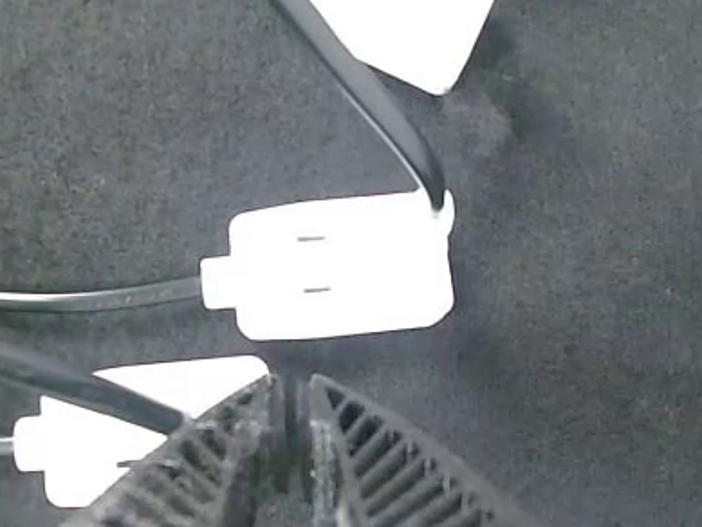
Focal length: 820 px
Report the point-to-point distance between the white outlet socket near 331,273 and pixel 701,226.
A. 2.5 cm
B. 6.1 cm
C. 3.9 cm
D. 9.5 cm

D. 9.5 cm

The white outlet socket near 331,273 and pixel 531,20: which one is nearer to the camera?
A. the white outlet socket near 331,273
B. pixel 531,20

A. the white outlet socket near 331,273

How far away does pixel 85,327 sit from the point where this was shot?
A. 4.3 cm
B. 9.1 cm
C. 40.4 cm
D. 19.2 cm

D. 19.2 cm

Where along the depth axis is pixel 701,448, counting from the camera?
A. 19.5 cm
B. 9.8 cm

A. 19.5 cm

Determine whether pixel 701,226 or pixel 58,426 is closer to the camera.
A. pixel 58,426
B. pixel 701,226

A. pixel 58,426

How far is it from pixel 85,327 over to pixel 701,448?
A. 14.9 cm
B. 26.0 cm

A. 14.9 cm

